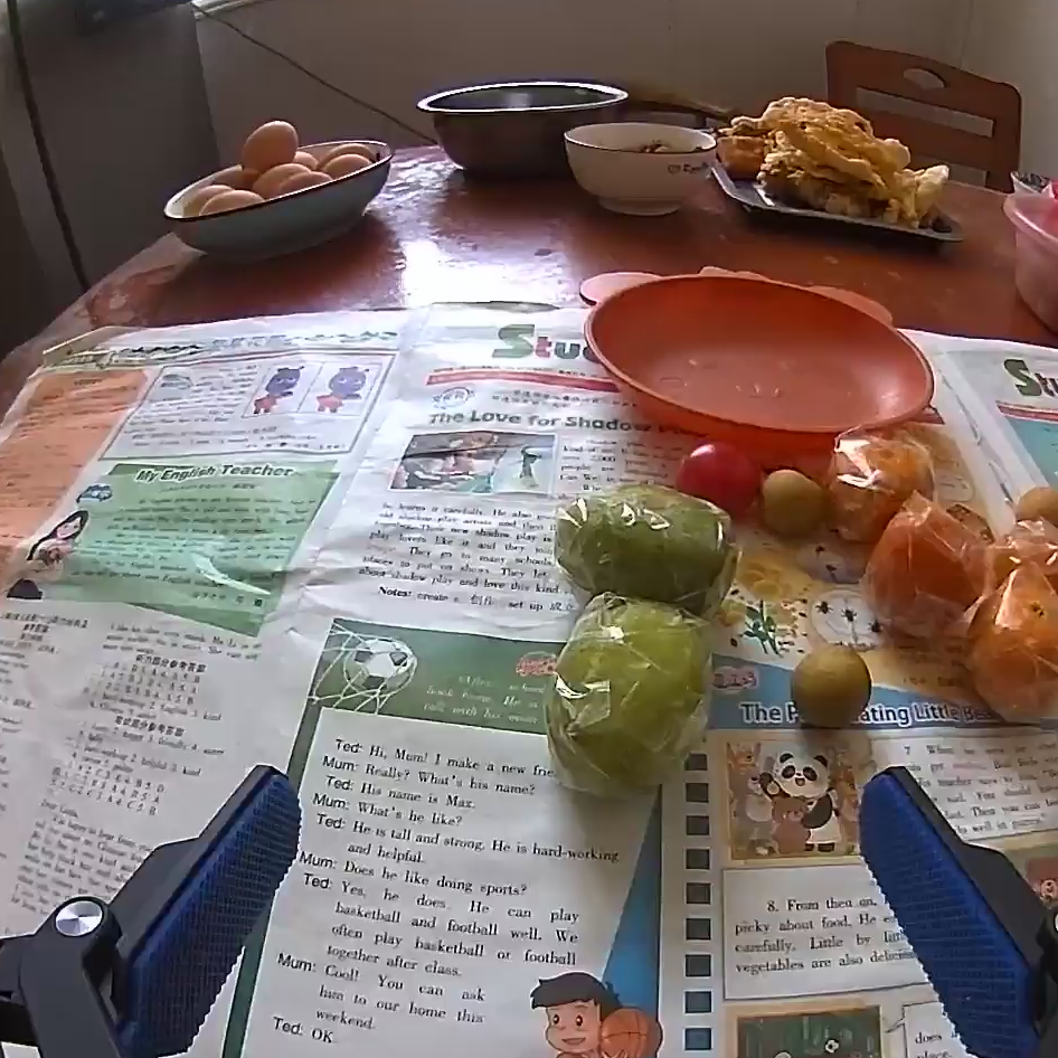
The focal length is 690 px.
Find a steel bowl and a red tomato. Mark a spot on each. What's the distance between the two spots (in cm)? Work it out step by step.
Steel bowl: at (520, 117), depth ≈ 44.8 cm
Red tomato: at (718, 474), depth ≈ 22.7 cm
Difference in the image plane ≈ 34.3 cm
Depth difference = 44.8 − 22.7 = 22.1 cm
Distance = √(difference in the image plane² + depth difference²) = √(34.3² + 22.1²) = 40.8 cm
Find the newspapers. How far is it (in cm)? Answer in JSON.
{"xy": [464, 881], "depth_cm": 15.9}
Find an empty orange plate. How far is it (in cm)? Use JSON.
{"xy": [761, 369], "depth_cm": 30.1}
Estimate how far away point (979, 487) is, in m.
0.256
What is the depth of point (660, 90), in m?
1.008
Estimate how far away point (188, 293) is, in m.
0.392
